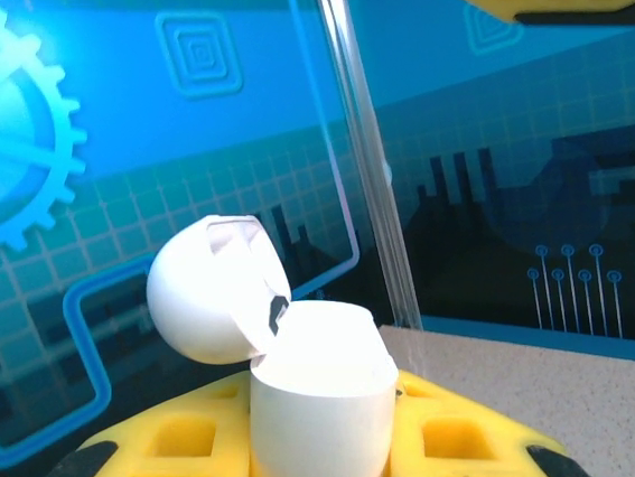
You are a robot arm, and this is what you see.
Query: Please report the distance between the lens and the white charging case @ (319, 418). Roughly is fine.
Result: Maybe 5 centimeters.
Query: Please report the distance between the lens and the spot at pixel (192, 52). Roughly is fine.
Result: Maybe 60 centimeters.
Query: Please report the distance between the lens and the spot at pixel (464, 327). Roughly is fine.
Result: Maybe 79 centimeters.
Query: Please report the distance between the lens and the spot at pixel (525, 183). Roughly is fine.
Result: Maybe 65 centimeters.
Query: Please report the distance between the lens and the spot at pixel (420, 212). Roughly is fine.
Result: Maybe 80 centimeters.
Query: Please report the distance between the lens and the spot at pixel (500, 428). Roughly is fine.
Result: Maybe 6 centimeters.
